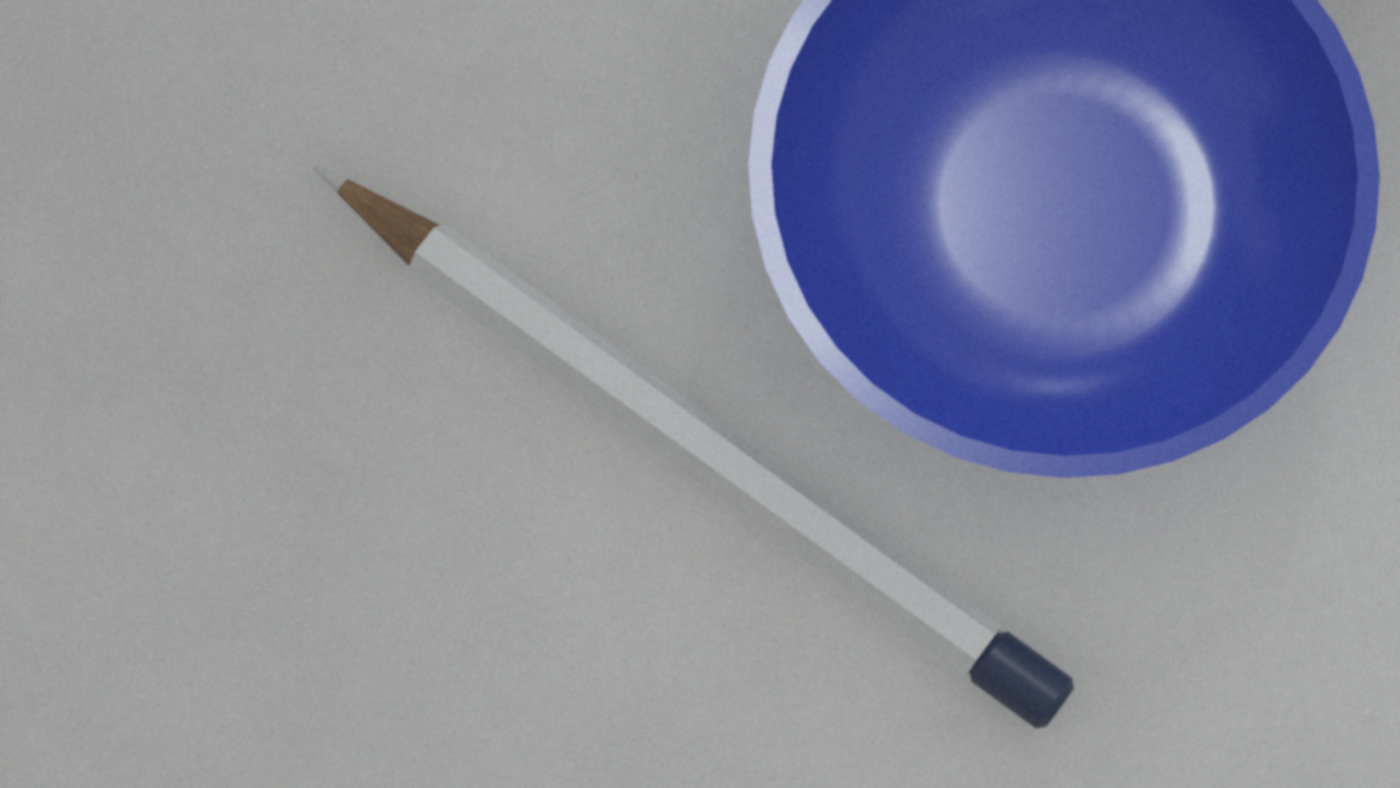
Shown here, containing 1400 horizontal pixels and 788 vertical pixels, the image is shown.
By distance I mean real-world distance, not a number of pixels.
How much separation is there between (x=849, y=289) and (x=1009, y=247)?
0.079ft

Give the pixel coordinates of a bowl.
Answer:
(1065, 216)

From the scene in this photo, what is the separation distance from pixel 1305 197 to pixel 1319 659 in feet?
0.207

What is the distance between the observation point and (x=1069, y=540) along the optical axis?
59.8cm

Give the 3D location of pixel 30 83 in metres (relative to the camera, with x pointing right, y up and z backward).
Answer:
(-0.094, 0.044, -0.613)

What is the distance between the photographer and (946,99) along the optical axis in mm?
608

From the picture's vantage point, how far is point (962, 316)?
601mm

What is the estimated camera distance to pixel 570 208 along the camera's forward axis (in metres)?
0.609

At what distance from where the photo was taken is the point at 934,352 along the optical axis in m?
0.598

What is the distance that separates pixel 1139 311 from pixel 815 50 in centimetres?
5.7

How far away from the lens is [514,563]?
597 millimetres

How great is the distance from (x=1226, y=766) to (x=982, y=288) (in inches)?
2.89

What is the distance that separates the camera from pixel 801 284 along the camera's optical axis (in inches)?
23.08

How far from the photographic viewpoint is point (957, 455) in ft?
1.899

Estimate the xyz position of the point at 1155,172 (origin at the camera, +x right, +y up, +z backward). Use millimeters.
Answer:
(63, 31, -606)
